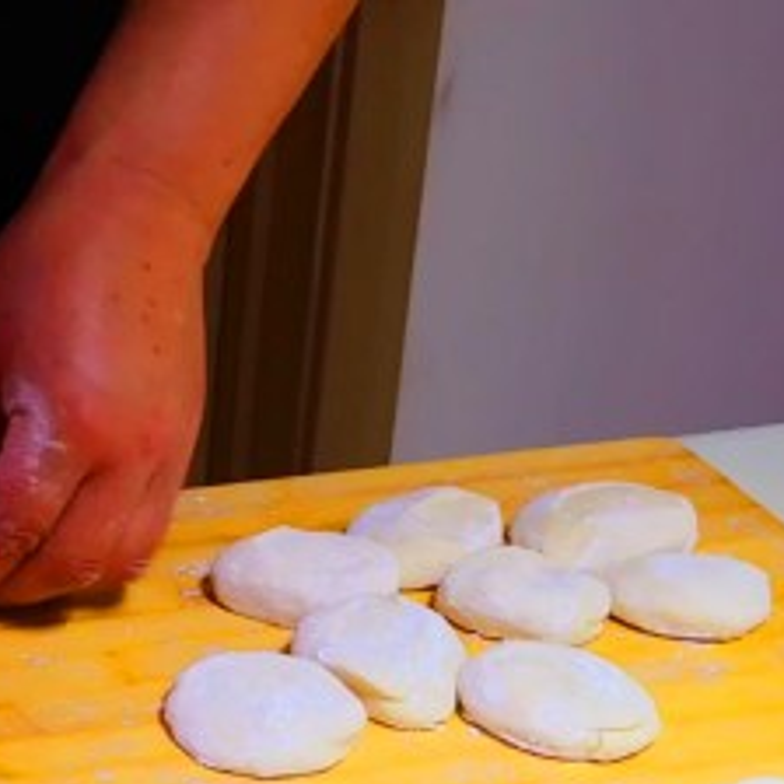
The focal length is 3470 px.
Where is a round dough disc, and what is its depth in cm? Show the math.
Location: (264, 715)
Endpoints: (166, 705), (365, 722)
Span in pixels = sqrt((365 - 166)**2 + (722 - 705)**2) = 200 px
True span ~ 6.1 cm
Depth = focal length * true span / span in pixels = 3470 * 6.1 / 200 = 105.8 cm
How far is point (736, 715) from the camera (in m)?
1.094
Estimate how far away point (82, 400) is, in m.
1.121
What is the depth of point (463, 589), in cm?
115.4
